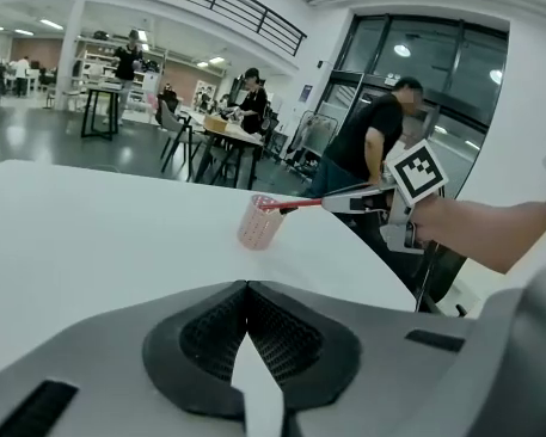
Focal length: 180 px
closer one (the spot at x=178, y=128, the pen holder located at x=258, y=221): the pen holder located at x=258, y=221
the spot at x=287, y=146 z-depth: 441 cm
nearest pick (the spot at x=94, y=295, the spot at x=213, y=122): the spot at x=94, y=295
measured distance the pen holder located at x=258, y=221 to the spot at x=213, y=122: 142 cm
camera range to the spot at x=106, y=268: 21 cm
